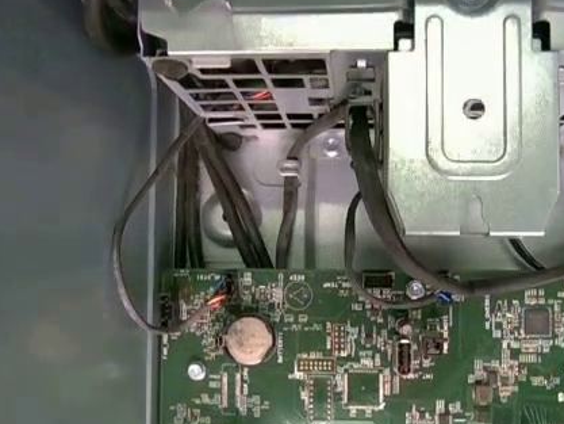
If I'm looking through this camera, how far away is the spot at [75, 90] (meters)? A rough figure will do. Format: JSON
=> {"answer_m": 0.18}
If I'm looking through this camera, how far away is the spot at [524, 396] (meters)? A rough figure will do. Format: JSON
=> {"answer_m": 0.21}
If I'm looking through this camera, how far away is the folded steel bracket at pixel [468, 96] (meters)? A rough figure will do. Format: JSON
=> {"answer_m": 0.15}
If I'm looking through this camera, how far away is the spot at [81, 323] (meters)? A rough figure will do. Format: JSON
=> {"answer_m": 0.18}
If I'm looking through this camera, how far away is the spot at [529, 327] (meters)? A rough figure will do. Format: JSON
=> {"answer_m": 0.21}
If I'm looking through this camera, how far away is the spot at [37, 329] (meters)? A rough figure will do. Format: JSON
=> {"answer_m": 0.15}
